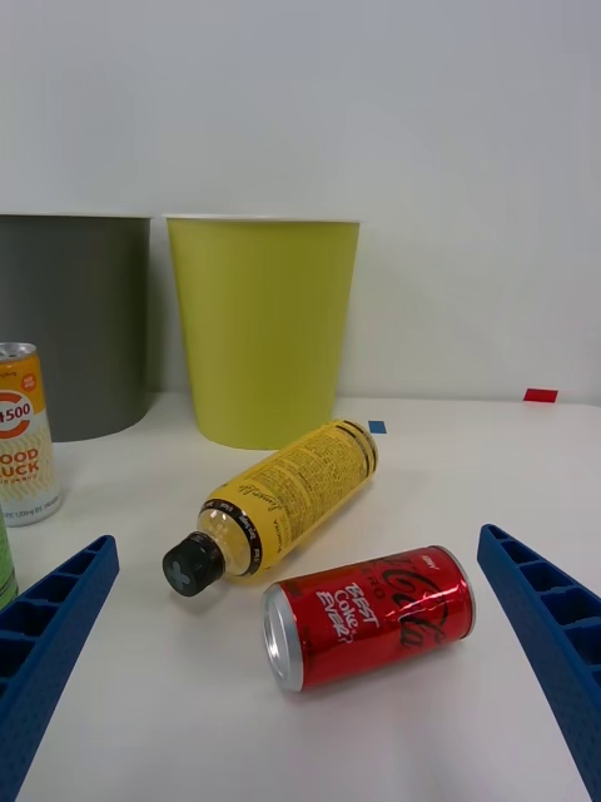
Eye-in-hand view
End to end, the red can spans about 11.7 centimeters.
